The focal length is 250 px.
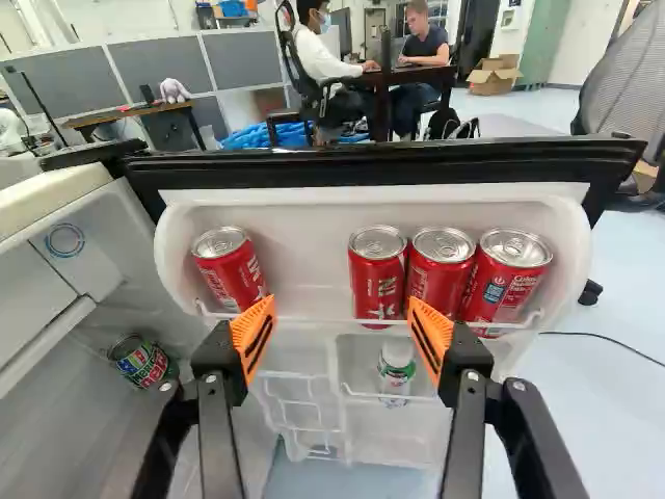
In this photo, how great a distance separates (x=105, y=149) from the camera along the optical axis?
240 millimetres

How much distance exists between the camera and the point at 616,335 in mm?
909

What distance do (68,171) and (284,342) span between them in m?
0.304

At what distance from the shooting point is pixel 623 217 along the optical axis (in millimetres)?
1492

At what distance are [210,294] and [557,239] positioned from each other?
344 mm

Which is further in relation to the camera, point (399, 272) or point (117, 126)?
point (117, 126)

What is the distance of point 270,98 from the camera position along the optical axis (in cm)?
318.9

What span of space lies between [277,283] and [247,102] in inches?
138.58

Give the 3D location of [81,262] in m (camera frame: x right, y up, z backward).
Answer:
(-0.323, -0.005, -0.301)

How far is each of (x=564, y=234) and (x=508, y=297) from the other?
68 mm

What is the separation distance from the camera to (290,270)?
1.010ft

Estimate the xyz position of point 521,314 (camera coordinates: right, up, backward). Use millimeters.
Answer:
(171, -54, -238)

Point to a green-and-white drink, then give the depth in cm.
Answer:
(396, 371), 33.4 cm

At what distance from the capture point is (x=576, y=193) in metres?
0.214

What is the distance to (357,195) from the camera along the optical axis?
23.5 cm

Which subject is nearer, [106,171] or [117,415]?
[106,171]

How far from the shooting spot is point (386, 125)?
2.123 m

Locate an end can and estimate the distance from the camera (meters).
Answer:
(504, 279), 0.207 meters

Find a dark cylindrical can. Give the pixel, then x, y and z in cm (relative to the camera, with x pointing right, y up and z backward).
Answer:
(141, 361), at (-32.8, -16.8, -40.1)

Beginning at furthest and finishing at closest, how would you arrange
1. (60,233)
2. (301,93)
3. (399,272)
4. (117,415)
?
1. (301,93)
2. (117,415)
3. (60,233)
4. (399,272)
